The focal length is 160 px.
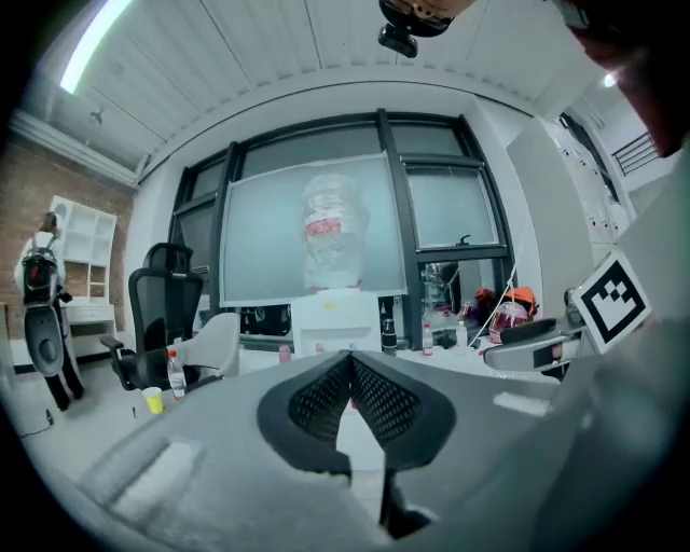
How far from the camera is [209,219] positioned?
1412 mm

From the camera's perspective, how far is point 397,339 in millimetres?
1191

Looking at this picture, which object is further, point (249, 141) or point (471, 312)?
point (249, 141)

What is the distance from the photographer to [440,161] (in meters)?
1.110

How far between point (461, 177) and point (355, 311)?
5.199 ft

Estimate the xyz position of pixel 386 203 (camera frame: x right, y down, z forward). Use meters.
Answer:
(0.329, -0.564, 1.229)

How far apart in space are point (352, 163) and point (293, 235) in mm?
827

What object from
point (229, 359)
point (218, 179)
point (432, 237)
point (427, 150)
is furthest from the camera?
point (218, 179)

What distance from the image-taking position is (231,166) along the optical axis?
1372mm

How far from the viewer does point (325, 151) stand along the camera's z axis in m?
1.406

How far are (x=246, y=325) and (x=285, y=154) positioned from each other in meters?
1.788

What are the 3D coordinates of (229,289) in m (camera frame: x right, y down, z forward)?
(-1.088, 0.154, 1.324)

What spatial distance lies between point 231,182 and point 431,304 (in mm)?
2324

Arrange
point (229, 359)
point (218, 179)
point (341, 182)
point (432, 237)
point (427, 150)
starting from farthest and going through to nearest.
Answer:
point (218, 179) → point (427, 150) → point (432, 237) → point (341, 182) → point (229, 359)

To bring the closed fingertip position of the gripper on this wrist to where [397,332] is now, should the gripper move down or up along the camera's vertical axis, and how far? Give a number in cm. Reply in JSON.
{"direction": "down", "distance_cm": 42.0}

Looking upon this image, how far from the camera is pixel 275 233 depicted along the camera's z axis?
1307mm

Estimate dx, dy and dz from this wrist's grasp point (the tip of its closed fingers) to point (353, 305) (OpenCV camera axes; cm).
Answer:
(1.6, 5.2, 40.7)

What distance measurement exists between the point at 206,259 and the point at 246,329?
2.824 ft

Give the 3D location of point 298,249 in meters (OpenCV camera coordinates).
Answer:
(-0.385, -0.191, 1.277)

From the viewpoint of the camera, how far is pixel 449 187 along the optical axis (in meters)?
1.183

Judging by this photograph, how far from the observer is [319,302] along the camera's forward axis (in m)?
0.526

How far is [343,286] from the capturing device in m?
0.614

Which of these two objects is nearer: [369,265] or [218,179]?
[369,265]

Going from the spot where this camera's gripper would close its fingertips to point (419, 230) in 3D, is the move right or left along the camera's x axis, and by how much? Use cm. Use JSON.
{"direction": "right", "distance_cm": 57.1}

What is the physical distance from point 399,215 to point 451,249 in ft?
1.537

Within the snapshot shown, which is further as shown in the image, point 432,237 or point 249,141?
point 249,141

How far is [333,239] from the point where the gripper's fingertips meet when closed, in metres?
0.498
